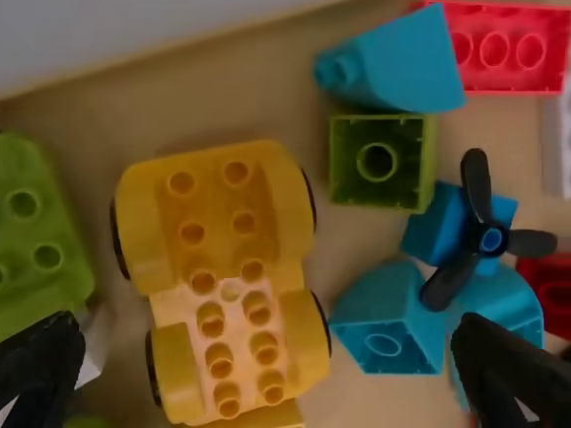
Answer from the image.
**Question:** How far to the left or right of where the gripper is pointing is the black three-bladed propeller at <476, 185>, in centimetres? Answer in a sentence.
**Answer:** I need to move sideways to line up with the black three-bladed propeller at <476, 185>, and the move is 7.7 cm to the right.

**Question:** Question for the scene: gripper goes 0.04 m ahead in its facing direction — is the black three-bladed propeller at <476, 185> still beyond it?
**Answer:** yes

